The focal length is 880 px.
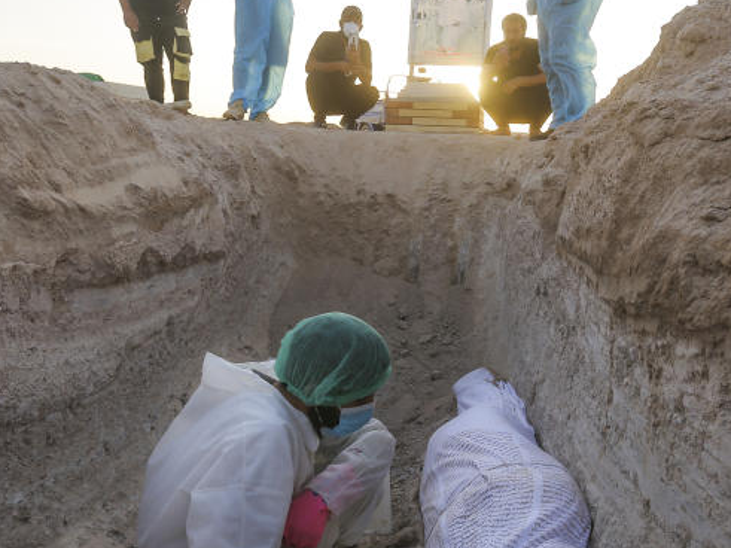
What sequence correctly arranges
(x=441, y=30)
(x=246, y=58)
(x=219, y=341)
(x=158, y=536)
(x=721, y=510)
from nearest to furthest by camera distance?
(x=721, y=510) → (x=158, y=536) → (x=219, y=341) → (x=246, y=58) → (x=441, y=30)

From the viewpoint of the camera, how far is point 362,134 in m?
6.16

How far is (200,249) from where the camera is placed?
419 centimetres

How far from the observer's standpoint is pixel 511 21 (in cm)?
718

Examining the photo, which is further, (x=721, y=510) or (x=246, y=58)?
(x=246, y=58)

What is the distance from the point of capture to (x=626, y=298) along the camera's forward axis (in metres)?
2.55

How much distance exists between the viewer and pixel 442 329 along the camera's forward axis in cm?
490

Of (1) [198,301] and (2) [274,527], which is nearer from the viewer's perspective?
(2) [274,527]

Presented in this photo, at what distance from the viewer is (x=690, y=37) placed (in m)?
3.06

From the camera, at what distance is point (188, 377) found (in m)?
4.02

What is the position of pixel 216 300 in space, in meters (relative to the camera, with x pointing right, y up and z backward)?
(-0.73, -0.13, -4.42)

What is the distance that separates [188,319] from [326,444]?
1.66 m

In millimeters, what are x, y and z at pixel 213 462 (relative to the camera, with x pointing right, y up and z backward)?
(-382, -477, -2237)

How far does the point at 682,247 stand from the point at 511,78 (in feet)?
16.8

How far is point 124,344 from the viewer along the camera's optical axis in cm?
353

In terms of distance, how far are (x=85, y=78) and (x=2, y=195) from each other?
1269mm

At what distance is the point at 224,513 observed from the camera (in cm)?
211

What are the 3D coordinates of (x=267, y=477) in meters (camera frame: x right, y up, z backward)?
(-0.24, -0.50, -2.18)

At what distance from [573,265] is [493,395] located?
2.44ft

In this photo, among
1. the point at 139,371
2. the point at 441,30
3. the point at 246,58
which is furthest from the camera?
the point at 441,30

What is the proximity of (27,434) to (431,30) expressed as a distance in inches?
294

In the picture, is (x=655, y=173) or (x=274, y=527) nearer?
(x=274, y=527)

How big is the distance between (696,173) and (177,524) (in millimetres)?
1665
